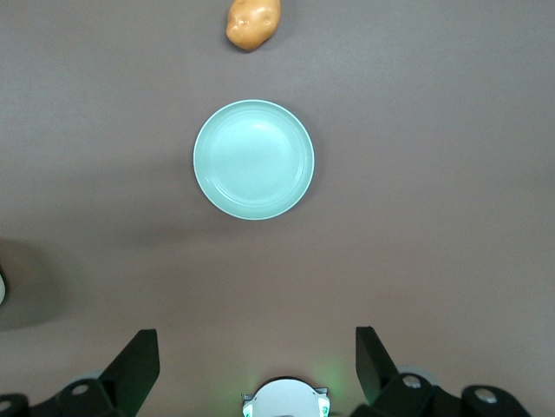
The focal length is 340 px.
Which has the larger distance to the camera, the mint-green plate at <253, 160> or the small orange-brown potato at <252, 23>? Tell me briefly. the mint-green plate
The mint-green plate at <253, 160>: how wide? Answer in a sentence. It measures about 200 millimetres.
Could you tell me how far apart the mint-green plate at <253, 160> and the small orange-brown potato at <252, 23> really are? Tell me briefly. Around 202 millimetres, point to point.
